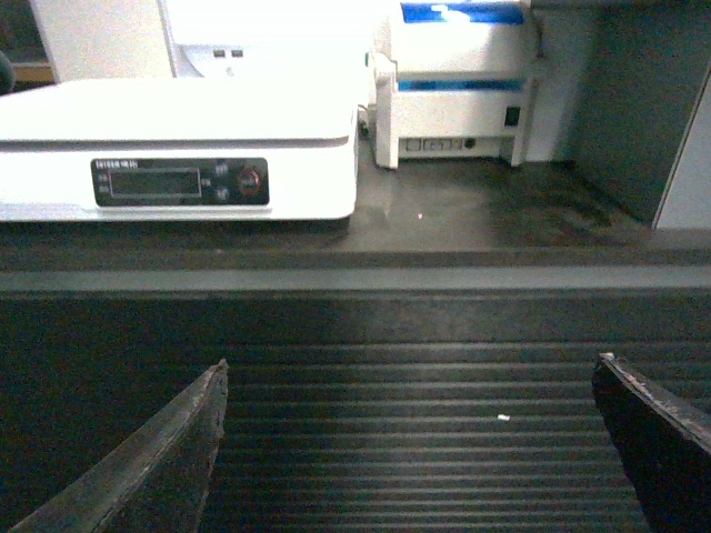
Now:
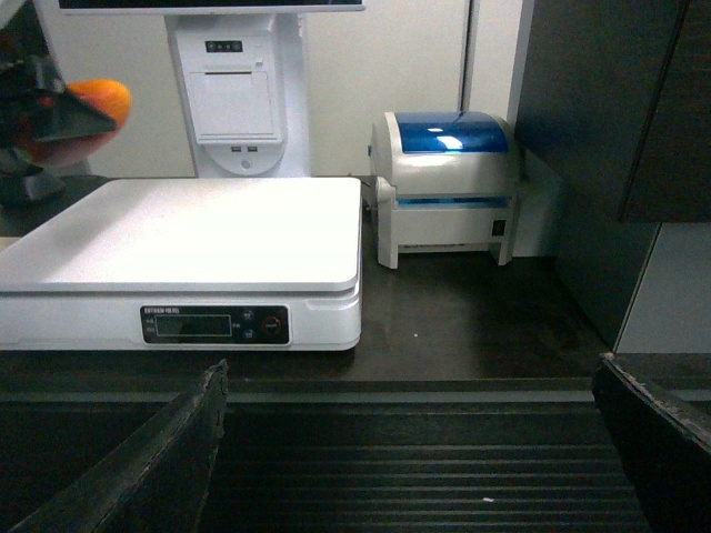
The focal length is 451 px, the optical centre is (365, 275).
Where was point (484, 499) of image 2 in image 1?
[500, 416]
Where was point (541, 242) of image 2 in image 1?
[557, 145]
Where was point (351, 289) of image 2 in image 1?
[343, 139]
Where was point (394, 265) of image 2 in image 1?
[394, 164]
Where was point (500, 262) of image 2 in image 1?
[513, 161]
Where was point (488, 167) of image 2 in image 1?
[500, 40]
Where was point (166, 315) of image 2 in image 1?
[122, 171]
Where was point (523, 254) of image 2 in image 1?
[538, 157]
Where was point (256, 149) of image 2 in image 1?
[241, 53]
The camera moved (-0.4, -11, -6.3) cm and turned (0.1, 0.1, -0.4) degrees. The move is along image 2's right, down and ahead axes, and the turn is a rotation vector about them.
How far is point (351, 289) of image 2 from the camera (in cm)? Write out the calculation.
Same point in image 1: (343, 139)
Lens distortion: small
Corrected for the turn = (343, 139) rotated by (-0.1, -0.1, 0.4) degrees = (343, 140)
Parallax in y = 140 − 289 = -149 px
Pixels from centre = 140 − 275 = -135 px
Depth = (focal length × move down − pixels from centre × move ahead) / parallax = (451 × (-11) − (-135) × (-6.3)) / (-149) = (-4961 − 850.5) / (-149) = -5811.5 / (-149) = 39.0 cm
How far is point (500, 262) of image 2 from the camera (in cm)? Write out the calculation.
Same point in image 1: (513, 161)
Lens distortion: small
Corrected for the turn = (513, 161) rotated by (-0.1, -0.1, 0.4) degrees = (513, 163)
Parallax in y = 163 − 262 = -99 px
Pixels from centre = 163 − 275 = -112 px
Depth = (focal length × move down − pixels from centre × move ahead) / parallax = (451 × (-11) − (-112) × (-6.3)) / (-99) = (-4961 − 705.6) / (-99) = -5666.6 / (-99) = 57.2 cm
